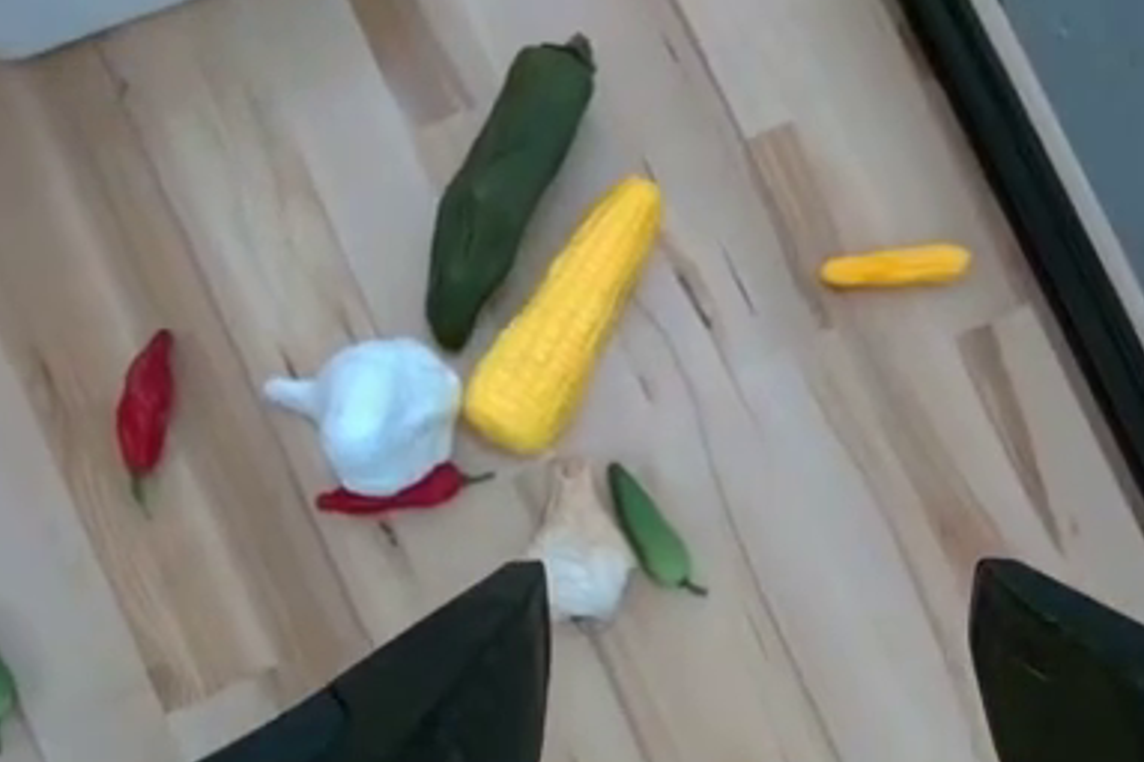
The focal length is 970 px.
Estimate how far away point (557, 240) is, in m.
0.41
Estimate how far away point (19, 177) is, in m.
0.38
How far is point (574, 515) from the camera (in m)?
0.37
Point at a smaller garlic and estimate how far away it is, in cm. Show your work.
Location: (580, 572)
Opposite edges: (550, 492), (609, 620)
Span in the image = √((609 − 550)² + (620 − 492)²) = 141 px
Actual span ≈ 5.5 cm
Distance from the camera = focal length × actual span / span in the image = 970 × 5.5 / 141 = 37.8 cm
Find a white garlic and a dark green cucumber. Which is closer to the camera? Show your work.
White garlic: pixel (389, 413), depth ≈ 33.8 cm
Dark green cucumber: pixel (503, 183), depth ≈ 37.4 cm
Depths: 33.8 < 37.4
Answer: white garlic
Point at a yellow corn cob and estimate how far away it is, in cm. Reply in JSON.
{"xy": [563, 318], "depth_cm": 36.7}
